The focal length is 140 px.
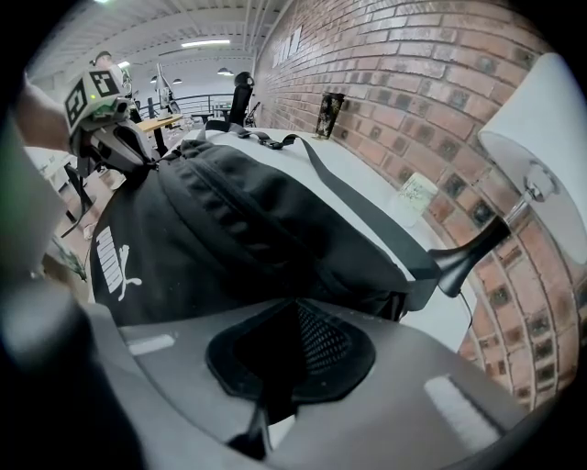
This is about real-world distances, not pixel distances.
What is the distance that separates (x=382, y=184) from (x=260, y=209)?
0.38 m

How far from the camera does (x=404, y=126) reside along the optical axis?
0.26 metres

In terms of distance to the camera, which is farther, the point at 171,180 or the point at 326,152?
the point at 326,152

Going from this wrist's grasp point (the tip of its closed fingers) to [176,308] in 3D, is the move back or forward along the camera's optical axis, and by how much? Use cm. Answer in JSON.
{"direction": "back", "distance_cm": 3.9}

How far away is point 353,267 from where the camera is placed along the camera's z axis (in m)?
0.08

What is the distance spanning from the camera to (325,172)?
263mm

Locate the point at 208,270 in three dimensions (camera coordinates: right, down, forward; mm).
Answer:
(-61, 27, 85)

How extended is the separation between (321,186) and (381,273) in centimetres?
19.3

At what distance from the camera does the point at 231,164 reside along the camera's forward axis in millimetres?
112

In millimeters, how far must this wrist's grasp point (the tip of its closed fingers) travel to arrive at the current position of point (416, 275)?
175

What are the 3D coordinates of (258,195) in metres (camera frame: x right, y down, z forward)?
(-0.027, -0.025, 0.097)

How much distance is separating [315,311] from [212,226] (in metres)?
0.09

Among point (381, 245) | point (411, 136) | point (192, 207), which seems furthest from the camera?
point (411, 136)

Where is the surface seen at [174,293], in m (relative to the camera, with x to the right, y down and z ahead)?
(-0.082, 0.042, 0.071)

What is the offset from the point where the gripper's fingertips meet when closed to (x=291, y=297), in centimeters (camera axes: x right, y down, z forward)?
(0.3, 0.2, 0.1)

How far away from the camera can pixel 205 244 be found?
87 millimetres

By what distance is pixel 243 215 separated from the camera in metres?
0.09

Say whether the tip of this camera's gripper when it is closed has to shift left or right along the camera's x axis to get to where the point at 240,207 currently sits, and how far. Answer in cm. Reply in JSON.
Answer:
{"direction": "left", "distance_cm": 3.2}

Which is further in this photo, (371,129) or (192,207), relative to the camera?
(371,129)

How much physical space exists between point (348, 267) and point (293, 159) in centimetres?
29.6

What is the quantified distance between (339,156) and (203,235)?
448 mm

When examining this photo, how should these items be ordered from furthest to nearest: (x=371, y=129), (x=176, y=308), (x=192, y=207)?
(x=371, y=129) > (x=192, y=207) > (x=176, y=308)

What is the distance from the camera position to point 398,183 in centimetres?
32.7

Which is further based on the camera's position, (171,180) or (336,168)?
(336,168)

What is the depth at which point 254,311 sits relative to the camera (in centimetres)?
8.1

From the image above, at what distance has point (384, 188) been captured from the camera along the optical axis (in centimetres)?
31.8

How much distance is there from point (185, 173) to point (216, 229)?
74 millimetres
